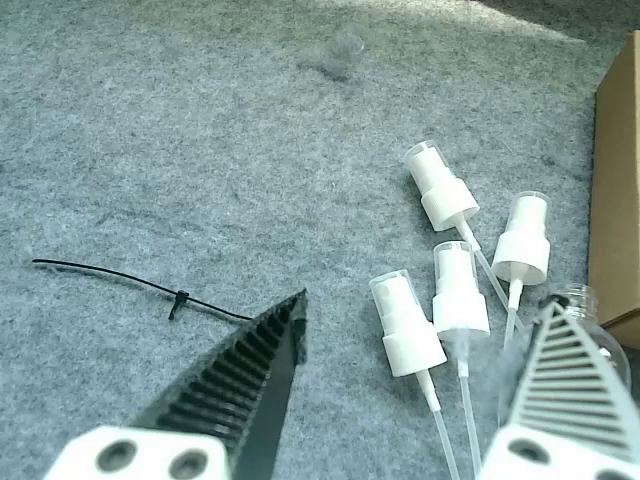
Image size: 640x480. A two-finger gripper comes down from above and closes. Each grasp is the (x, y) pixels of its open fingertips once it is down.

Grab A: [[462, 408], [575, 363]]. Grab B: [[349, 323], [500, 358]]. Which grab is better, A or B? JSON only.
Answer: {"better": "B", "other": "slips"}

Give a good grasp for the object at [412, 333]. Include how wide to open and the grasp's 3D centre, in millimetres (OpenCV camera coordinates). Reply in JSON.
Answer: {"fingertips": [[345, 286], [506, 329]], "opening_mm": 72, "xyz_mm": [46, 30, 202]}

